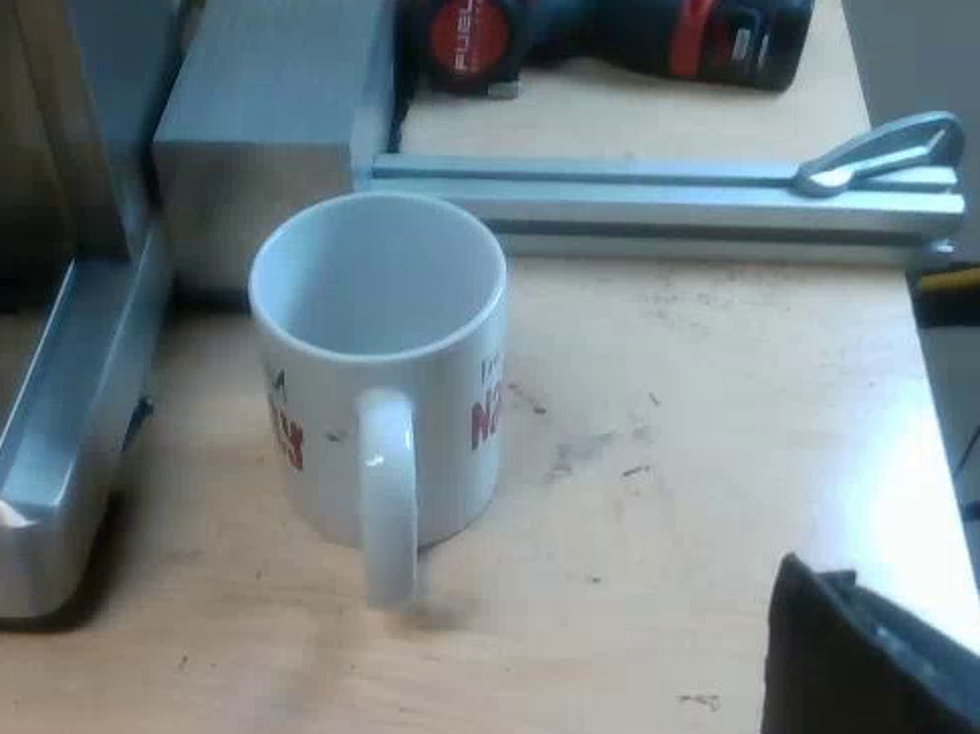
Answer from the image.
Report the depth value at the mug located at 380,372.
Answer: roughly 363 millimetres
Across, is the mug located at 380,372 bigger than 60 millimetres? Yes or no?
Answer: yes
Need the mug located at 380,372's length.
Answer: roughly 138 millimetres
